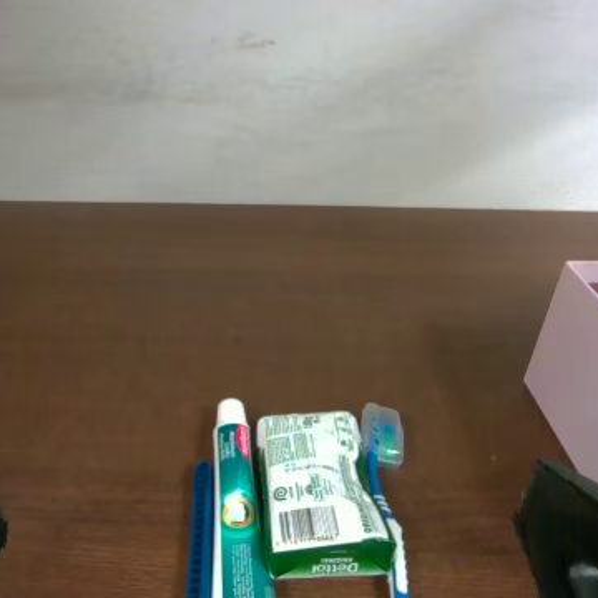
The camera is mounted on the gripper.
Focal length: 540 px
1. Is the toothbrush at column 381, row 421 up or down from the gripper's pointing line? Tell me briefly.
You'd move down.
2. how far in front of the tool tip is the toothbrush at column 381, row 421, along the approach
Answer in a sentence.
Along the tool axis, the toothbrush at column 381, row 421 sits beyond the tool tip by 18.1cm.
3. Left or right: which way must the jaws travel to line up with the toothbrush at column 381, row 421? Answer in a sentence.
Measured against the claw, the toothbrush at column 381, row 421 lies right.
